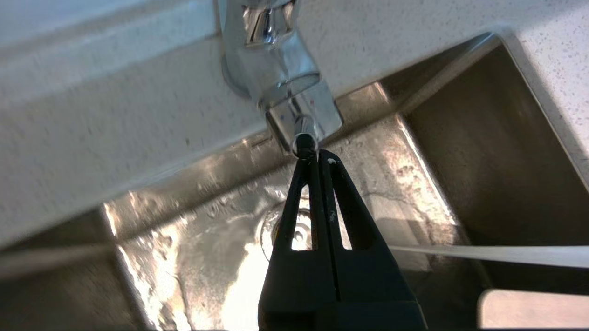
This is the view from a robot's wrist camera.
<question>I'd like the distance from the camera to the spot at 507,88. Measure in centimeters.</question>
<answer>31.8 cm from the camera.</answer>
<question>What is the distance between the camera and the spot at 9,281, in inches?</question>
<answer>I'd say 9.5 in.</answer>
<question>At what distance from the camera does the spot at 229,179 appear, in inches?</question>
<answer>The spot at 229,179 sits about 15.6 in away.</answer>
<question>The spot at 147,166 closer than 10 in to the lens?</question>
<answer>Yep.</answer>
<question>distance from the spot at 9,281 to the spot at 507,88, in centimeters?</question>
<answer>About 49.6 cm.</answer>
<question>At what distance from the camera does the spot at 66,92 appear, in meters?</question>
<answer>The spot at 66,92 sits about 0.216 m away.</answer>
